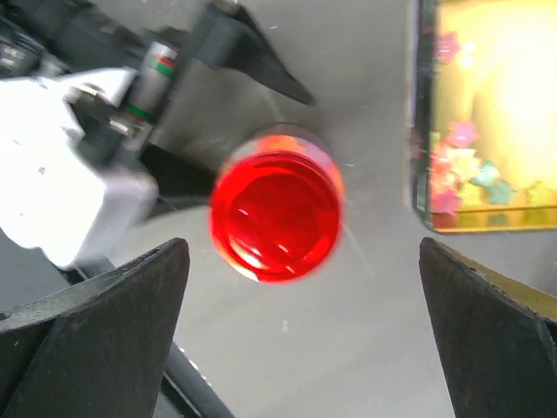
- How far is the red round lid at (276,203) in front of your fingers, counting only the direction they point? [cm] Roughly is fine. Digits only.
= 3
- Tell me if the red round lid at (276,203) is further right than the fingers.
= No.
